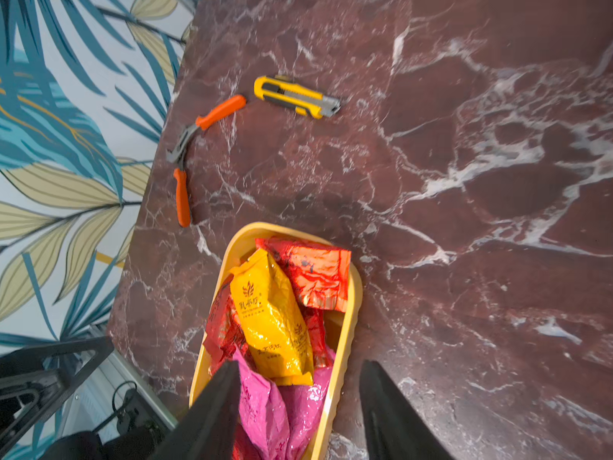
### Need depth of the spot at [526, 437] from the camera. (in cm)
~20.9cm.

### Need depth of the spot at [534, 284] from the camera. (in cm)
~21.9cm.

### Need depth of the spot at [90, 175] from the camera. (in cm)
~50.9cm.

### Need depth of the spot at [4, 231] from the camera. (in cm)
~42.5cm.

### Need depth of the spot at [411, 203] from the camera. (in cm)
~27.5cm.

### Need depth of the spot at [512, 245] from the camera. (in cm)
~22.9cm.

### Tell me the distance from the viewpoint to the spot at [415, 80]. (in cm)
~29.1cm.

